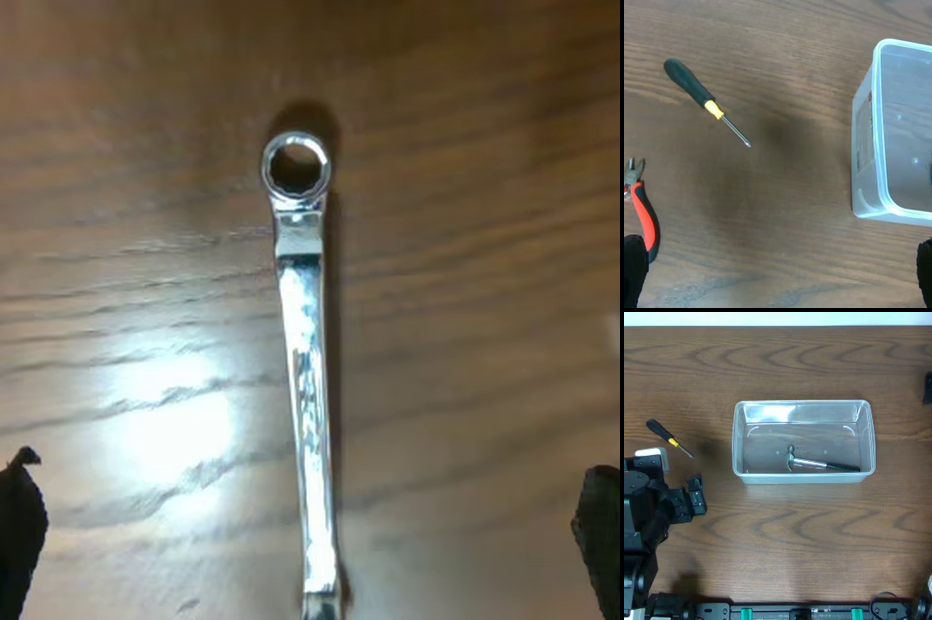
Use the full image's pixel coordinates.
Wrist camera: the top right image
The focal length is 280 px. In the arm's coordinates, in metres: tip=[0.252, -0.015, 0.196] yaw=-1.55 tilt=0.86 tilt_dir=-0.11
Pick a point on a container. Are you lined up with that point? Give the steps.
Container: at (868, 146)
Going straight down, the gripper lands at: (751, 264)
Offset right in the picture ≈ 0.103 m
Offset up in the picture ≈ 0.105 m
Picture right, in the arm's axes = (cos(yaw), sin(yaw)) = (cos(-1.55), sin(-1.55)) = (0.021, -1.000)
Picture up, in the arm's axes = (-sin(yaw), cos(yaw)) = (1.000, 0.021)
Move = offset right · picture right + offset up · picture up = 0.103 · (0.021, -1.000) + 0.105 · (1.000, 0.021) = (0.107, -0.101) m
Goal = tip + move = (0.252, -0.015) + (0.107, -0.101) = (0.359, -0.116) m
Length of the move = √(0.107² + (-0.101)²) = 0.147 m
Lined up (within 0.02 m)? 0.147 ≥ 0.02, so no
